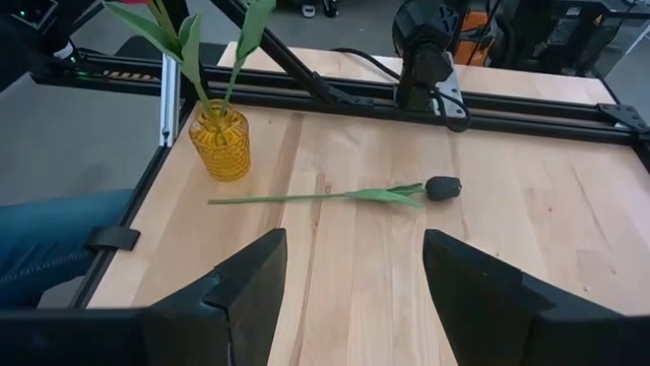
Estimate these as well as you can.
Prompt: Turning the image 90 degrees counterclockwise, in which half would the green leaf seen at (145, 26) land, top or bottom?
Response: bottom

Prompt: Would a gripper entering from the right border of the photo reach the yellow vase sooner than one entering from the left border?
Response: no

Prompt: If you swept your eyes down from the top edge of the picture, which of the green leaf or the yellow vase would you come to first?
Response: the green leaf

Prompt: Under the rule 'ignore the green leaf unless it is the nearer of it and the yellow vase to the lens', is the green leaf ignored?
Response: no

